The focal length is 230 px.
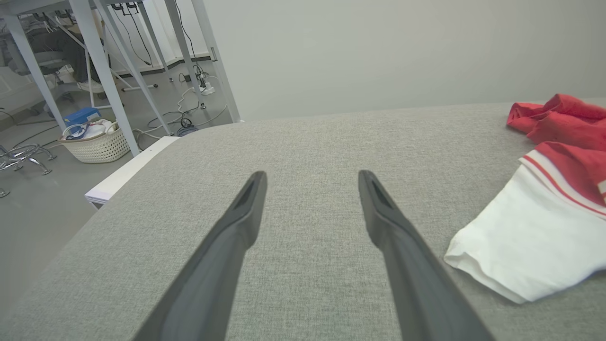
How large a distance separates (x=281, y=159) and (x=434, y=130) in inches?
8.29

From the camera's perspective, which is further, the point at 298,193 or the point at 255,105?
the point at 255,105

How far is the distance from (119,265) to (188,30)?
2.86 m

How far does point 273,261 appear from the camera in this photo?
7.60 inches

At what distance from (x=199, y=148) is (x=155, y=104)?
1.06m

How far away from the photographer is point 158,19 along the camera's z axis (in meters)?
2.38

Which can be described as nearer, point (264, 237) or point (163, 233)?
point (264, 237)

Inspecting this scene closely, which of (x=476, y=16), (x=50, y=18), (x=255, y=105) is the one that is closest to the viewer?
(x=476, y=16)

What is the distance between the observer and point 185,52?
1388 mm

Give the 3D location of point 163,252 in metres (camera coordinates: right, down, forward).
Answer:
(-0.134, 0.086, 0.219)

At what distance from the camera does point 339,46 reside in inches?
21.89

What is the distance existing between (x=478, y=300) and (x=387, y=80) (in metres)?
0.55

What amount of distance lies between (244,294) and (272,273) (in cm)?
2.7

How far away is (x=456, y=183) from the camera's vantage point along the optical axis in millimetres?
227

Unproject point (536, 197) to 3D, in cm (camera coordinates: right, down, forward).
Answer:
(19.1, 2.8, 18.1)

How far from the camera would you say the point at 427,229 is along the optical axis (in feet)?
0.63

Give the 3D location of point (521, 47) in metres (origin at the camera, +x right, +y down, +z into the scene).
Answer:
(0.502, -0.267, 0.503)

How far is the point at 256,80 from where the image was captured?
640 mm

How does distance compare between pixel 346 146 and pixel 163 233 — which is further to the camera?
pixel 346 146

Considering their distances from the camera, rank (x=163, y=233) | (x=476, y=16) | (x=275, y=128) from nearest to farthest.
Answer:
(x=163, y=233), (x=275, y=128), (x=476, y=16)

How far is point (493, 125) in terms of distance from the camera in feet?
1.00

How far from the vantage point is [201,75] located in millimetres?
2202

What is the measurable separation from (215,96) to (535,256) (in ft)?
6.17
